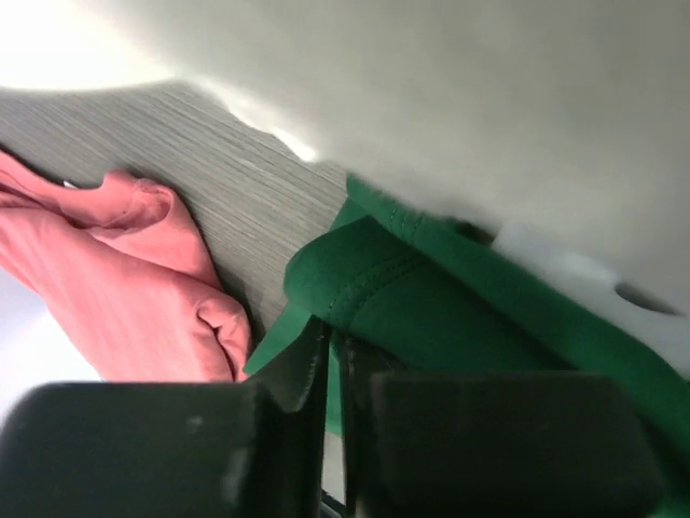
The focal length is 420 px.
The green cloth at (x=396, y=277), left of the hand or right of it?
right

